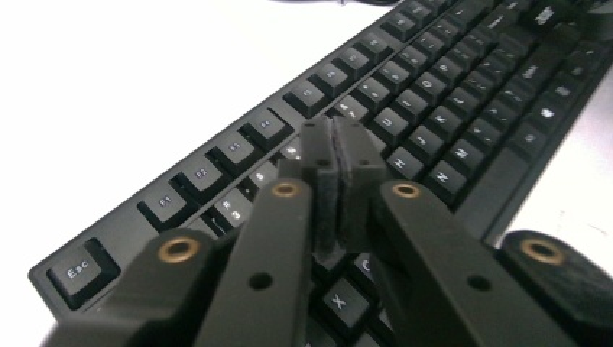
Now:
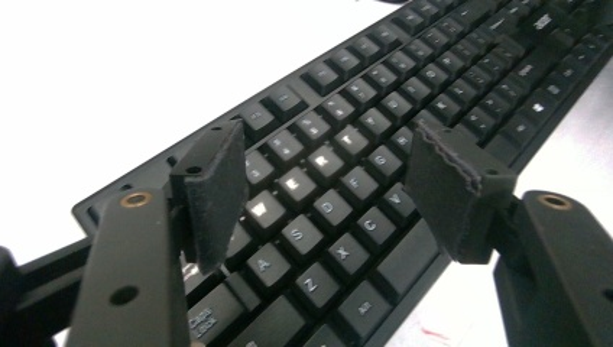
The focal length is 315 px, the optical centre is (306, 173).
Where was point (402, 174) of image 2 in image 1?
hidden
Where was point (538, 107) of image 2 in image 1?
[547, 113]
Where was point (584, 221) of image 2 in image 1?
on the gripper
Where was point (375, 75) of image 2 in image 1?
[366, 90]
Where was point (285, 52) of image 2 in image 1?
[267, 68]
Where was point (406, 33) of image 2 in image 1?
[398, 40]
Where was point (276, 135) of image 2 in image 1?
[259, 167]
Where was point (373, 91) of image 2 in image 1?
[364, 109]
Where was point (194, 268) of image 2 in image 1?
hidden
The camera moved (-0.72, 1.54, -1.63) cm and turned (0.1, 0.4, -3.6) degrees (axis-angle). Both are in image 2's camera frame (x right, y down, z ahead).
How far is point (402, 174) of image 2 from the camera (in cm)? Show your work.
In image 1: hidden, so can't triangulate
Estimated depth ≈ 16.1 cm
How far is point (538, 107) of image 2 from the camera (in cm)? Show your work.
In image 1: (547, 113)
Lens distortion: small
Corrected for the turn = (547, 113) rotated by (-0.1, -0.4, 3.6) degrees = (547, 129)
Disparity in y = 129 − 107 = 22 px
Pixels from centre = 129 − 173 = -44 px
Depth = (focal length × move down − pixels from centre × move ahead) / disparity = (315 × 1.54 − (-44) × (-1.63)) / 22 = (485.1 − 71.72) / 22 = 413.38 / 22 = 18.8 cm
